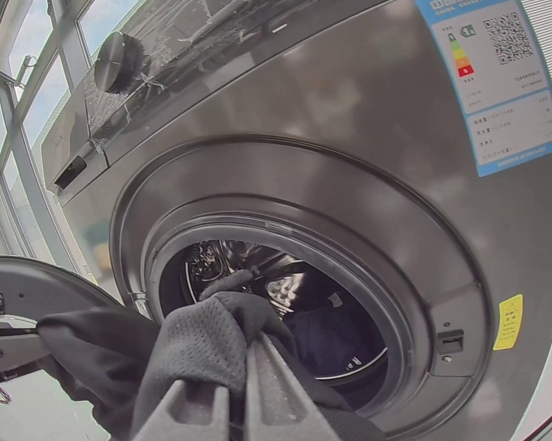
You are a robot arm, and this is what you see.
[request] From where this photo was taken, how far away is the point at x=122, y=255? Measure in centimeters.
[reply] 30cm
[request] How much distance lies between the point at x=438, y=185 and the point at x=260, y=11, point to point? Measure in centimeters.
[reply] 15cm
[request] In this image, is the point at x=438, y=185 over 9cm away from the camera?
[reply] yes
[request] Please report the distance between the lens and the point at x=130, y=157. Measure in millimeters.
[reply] 218mm
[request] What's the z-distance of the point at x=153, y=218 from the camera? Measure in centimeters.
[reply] 25cm
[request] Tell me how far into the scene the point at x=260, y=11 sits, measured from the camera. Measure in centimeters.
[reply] 13cm
